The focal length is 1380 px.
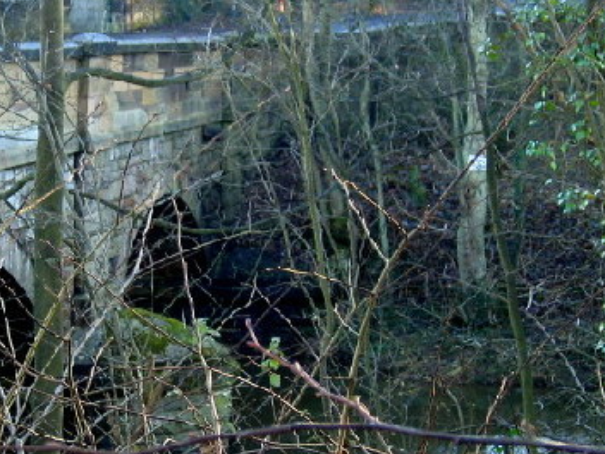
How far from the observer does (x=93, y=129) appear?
13707mm

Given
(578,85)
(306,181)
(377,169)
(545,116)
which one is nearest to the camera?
(578,85)

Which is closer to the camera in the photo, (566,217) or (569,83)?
(569,83)

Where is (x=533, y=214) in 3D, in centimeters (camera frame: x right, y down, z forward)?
(245, -14, 1488)

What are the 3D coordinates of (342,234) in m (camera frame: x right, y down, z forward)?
(0.49, 0.09, 16.91)

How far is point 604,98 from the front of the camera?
24.6 ft

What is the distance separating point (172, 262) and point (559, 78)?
2468 millimetres

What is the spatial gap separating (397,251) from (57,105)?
5263mm

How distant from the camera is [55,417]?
749 cm

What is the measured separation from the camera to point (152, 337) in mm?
11930

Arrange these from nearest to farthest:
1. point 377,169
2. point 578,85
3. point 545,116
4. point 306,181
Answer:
1. point 578,85
2. point 545,116
3. point 306,181
4. point 377,169

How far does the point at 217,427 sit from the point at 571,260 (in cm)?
1096

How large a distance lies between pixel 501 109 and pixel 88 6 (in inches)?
217

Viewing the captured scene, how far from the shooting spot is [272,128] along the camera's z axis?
55.7 ft

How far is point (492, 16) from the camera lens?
16416mm

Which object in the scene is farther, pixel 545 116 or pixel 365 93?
pixel 365 93

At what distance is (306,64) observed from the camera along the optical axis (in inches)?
516

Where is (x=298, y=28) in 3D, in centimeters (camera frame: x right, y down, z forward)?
(-5, -208, 1453)

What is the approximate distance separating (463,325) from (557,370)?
2.61m

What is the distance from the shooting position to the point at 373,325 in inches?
577

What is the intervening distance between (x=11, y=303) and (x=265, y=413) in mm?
2673

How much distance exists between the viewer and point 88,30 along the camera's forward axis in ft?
54.0

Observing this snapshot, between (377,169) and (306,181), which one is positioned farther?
(377,169)
